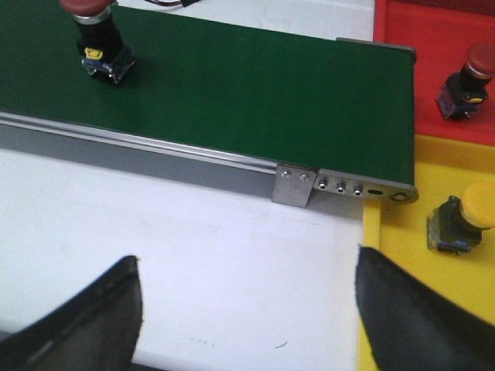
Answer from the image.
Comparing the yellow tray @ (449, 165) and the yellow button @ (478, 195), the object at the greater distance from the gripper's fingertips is the yellow tray.
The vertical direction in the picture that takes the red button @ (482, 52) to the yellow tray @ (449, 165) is down.
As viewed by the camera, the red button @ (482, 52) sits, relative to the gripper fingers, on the right.
